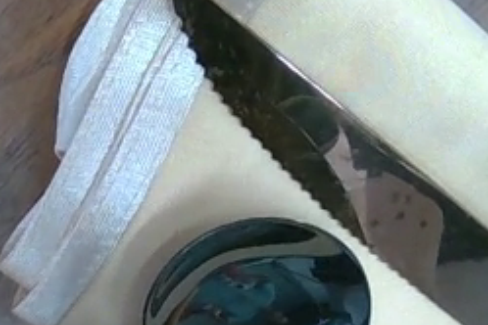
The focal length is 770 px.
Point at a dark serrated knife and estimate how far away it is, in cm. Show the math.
Position in the image: (336, 157)
Opposite edges: (340, 221), (396, 156)
Span in pixels = sqrt((396 - 340)^2 + (221 - 156)^2) = 86 px
Physical span: about 1.6 cm
Depth = focal length * physical span / span in pixels = 770 * 1.6 / 86 = 14.3 cm
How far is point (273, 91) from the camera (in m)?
0.135
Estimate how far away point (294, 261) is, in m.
0.139
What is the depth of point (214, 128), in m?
0.139
